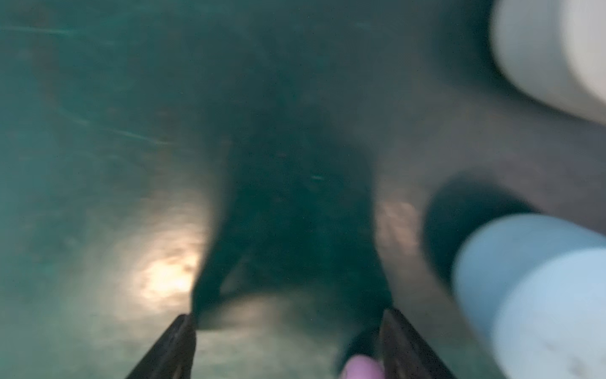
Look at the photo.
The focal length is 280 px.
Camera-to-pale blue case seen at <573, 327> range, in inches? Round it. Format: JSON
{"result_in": 3}
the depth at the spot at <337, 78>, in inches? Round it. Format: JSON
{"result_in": 3}
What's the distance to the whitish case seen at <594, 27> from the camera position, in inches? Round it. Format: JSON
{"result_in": 2}
